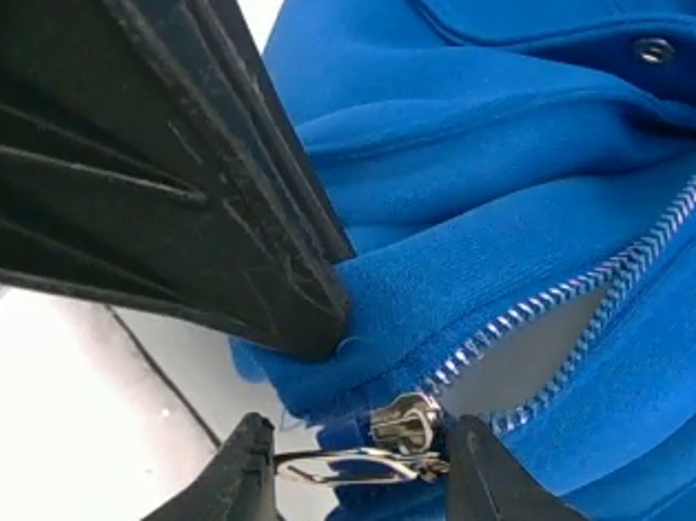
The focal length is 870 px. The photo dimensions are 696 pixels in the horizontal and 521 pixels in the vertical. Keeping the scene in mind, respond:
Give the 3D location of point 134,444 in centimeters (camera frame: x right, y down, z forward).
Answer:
(-8.8, 7.6, 35.9)

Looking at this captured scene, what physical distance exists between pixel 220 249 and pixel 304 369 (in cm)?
2.6

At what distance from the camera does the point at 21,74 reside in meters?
0.143

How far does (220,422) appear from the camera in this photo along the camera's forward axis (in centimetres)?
35.3

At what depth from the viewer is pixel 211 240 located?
15.3 centimetres

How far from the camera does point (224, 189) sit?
0.149 meters

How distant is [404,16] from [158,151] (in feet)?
0.457

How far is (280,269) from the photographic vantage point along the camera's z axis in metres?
0.153

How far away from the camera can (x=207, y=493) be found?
0.357ft

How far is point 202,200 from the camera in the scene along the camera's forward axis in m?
0.150

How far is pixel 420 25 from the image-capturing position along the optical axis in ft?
0.867

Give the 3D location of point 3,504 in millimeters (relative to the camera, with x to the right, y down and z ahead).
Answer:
(-143, 102, 361)

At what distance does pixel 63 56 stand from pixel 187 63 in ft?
0.065

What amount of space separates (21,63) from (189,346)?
0.761ft

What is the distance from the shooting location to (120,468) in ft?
1.171

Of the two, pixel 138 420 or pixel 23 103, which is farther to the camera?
pixel 138 420

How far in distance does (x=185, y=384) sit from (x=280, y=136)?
0.218 metres

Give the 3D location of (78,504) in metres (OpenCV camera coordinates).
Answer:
(-0.110, 0.100, 0.356)

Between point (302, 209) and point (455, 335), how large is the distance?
3.6 cm
